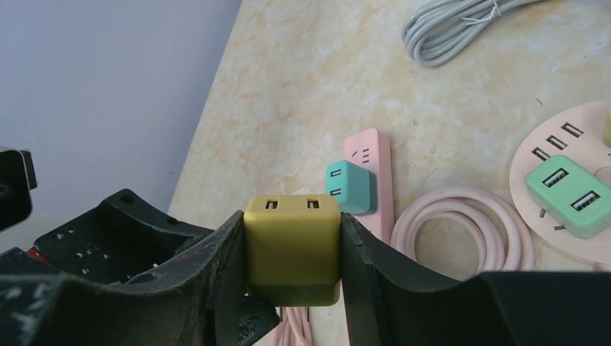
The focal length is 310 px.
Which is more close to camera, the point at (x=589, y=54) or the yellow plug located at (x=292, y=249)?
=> the yellow plug located at (x=292, y=249)
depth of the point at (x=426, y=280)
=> 3 inches
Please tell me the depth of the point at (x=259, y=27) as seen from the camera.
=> 24 inches
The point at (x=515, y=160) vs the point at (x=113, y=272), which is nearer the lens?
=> the point at (x=113, y=272)
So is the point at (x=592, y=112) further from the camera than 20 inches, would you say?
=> no
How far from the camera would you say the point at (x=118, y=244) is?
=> 7 inches
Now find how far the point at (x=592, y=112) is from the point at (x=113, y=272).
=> 12 inches
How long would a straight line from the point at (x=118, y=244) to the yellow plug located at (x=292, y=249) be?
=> 5 inches
